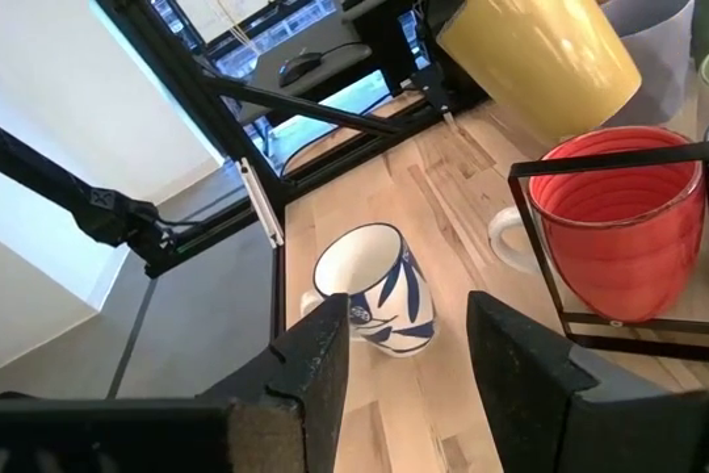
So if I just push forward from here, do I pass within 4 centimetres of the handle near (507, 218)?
nope
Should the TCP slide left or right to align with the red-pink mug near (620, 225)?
right
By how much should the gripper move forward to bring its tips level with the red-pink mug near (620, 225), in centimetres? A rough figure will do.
10 centimetres
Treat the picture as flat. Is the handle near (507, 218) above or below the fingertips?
above
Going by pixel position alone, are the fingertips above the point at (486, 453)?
yep
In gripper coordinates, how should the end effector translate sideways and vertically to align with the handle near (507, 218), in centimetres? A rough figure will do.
right 8 centimetres, down 3 centimetres
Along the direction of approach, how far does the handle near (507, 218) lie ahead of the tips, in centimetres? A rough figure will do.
16 centimetres
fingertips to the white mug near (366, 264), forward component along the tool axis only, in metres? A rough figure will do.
0.25 metres
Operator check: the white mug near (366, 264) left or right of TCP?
left
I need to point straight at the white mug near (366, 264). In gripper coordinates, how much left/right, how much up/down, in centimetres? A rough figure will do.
left 1 centimetre; down 10 centimetres
